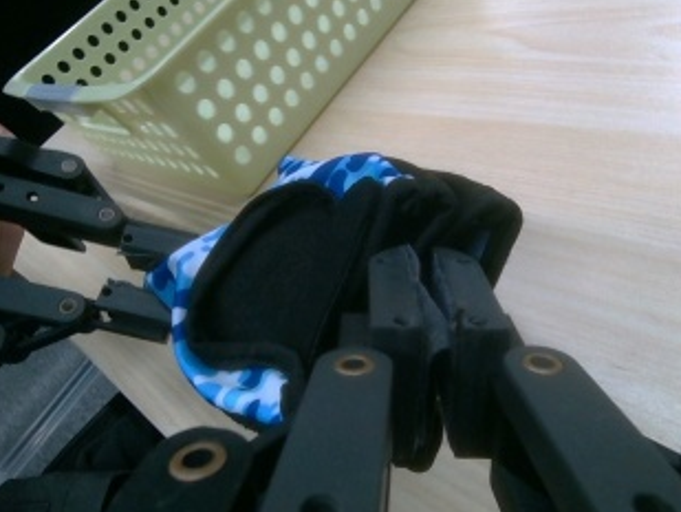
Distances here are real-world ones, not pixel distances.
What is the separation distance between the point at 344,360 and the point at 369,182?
1.69 inches

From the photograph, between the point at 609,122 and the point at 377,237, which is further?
the point at 609,122

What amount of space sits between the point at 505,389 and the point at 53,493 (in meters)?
0.343

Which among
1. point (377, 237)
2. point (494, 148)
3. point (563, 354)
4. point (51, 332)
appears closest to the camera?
point (563, 354)

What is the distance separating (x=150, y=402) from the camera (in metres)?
0.218

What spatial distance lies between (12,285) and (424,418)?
0.448ft

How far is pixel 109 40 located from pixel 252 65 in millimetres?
200

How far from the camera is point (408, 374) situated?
73 millimetres

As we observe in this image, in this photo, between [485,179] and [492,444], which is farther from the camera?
[485,179]

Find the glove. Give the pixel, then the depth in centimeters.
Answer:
(272, 288), 10.0 centimeters

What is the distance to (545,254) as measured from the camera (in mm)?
165

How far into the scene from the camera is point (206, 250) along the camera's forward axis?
0.476 ft

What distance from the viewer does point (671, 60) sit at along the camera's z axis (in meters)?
0.188

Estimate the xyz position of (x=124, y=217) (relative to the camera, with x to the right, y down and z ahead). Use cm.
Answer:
(-7.3, -1.3, 16.9)

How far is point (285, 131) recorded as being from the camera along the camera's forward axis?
0.272 m

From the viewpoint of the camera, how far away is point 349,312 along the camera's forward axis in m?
0.091

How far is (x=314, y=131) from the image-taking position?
0.286 meters

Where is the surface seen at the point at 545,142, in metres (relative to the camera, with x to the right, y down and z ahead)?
(0.086, -0.048, 0.195)
